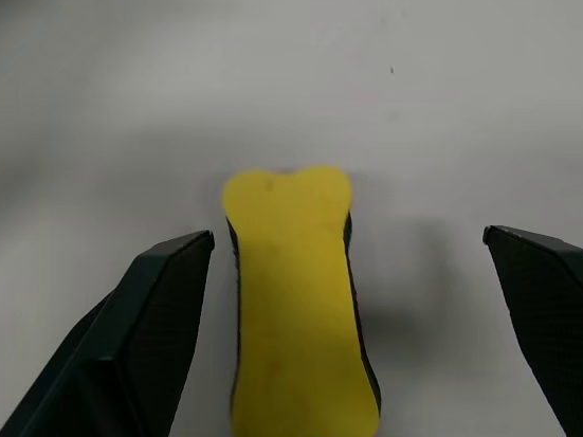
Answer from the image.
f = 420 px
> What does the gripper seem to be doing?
It seems to be positioned with its fingers open around an object, perhaps to pick it up or after letting it go.
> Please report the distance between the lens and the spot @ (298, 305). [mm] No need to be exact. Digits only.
103
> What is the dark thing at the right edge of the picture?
It looks like one of the gripper's fingers.
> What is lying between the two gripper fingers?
A yellow, bone-shaped object with dark sides is between them.
